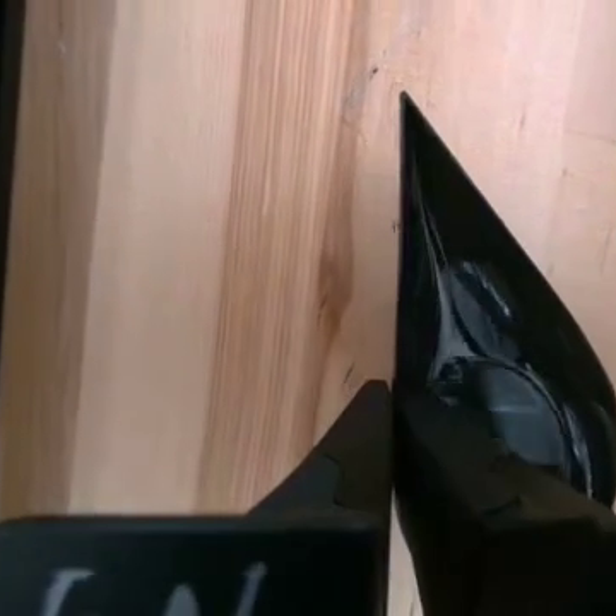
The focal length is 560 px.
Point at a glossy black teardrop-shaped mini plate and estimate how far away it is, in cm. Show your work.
Pixel: (495, 349)
Opposite edges: (395, 383), (541, 275)
Size in pixels = sqrt((541 - 395)^2 + (383 - 275)^2) = 182 px
Actual size: about 3.5 cm
Distance from the camera = focal length * actual size / size in pixels = 560 * 3.5 / 182 = 10.8 cm
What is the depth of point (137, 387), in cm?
10.9
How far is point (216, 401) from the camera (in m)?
0.110
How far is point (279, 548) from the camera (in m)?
0.034
